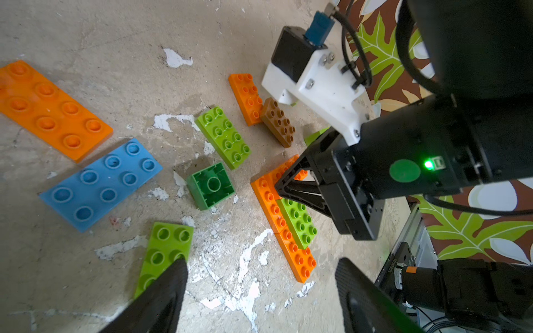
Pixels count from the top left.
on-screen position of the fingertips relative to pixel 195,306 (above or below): above
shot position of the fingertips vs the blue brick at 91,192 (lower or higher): lower
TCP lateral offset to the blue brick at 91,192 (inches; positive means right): -5
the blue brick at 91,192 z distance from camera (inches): 5
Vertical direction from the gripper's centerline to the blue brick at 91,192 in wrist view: up
